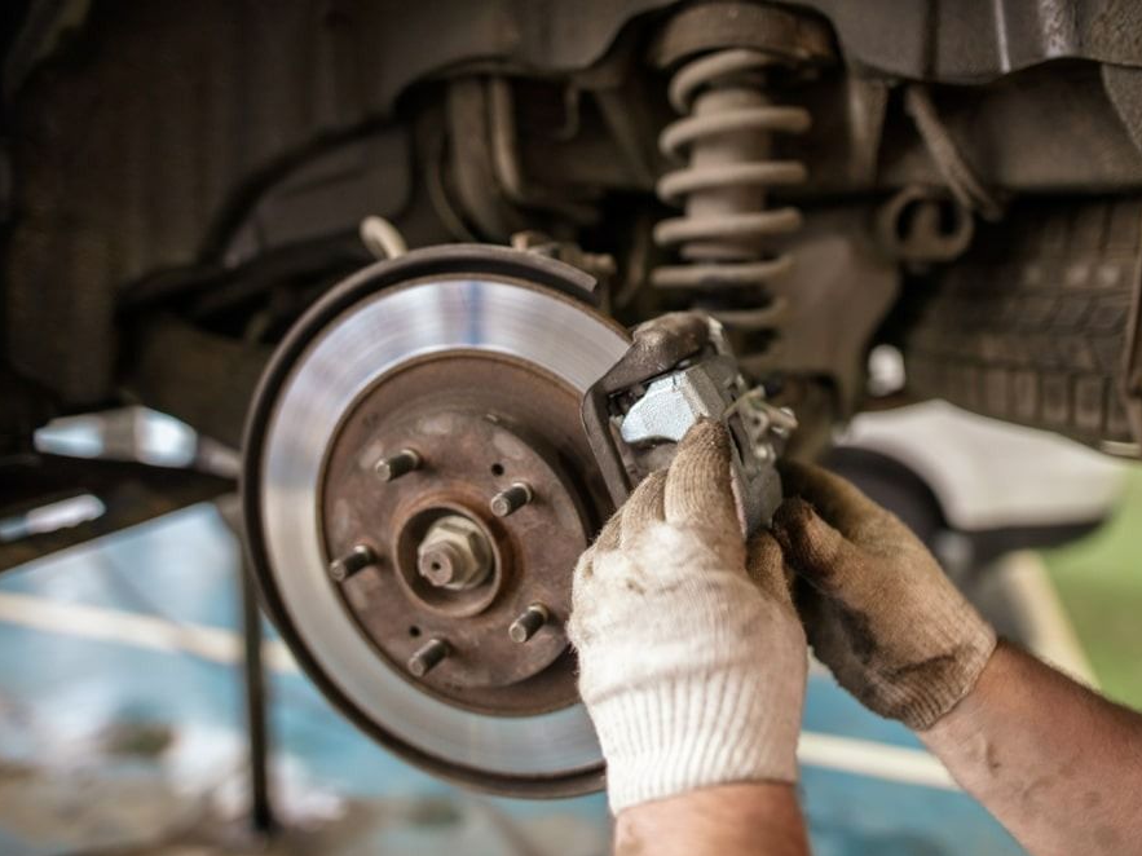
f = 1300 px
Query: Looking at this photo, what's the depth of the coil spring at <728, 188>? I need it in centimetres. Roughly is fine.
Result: 84 centimetres.
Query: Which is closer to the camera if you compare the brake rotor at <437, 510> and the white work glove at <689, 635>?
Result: The white work glove.
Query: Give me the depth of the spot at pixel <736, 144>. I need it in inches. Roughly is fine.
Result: 33 inches.
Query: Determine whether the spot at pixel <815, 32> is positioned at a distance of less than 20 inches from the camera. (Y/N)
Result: N.
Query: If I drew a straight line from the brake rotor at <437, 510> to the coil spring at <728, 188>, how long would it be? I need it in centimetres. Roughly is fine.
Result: 28 centimetres.
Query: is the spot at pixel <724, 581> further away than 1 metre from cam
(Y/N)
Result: N.
